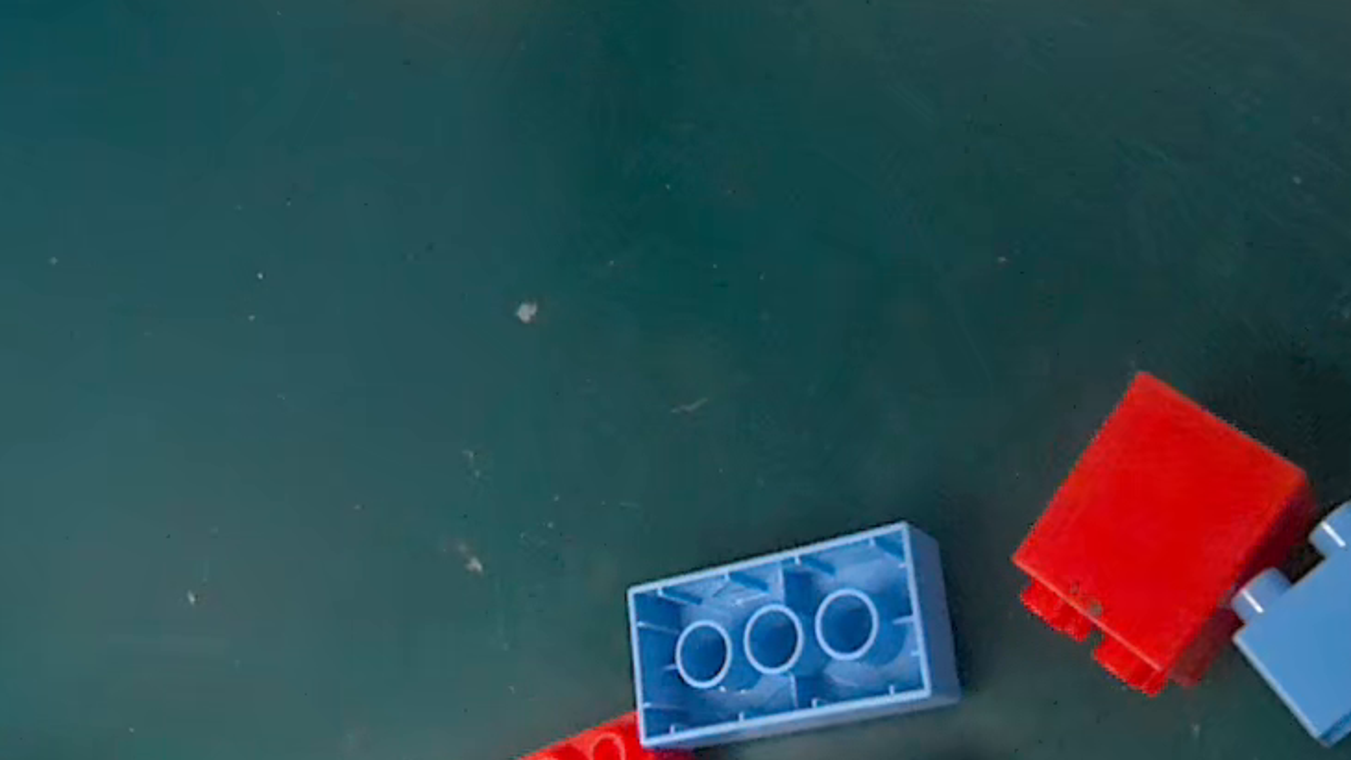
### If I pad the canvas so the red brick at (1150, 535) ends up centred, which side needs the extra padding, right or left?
Right

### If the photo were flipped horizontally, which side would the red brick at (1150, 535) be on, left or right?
Left

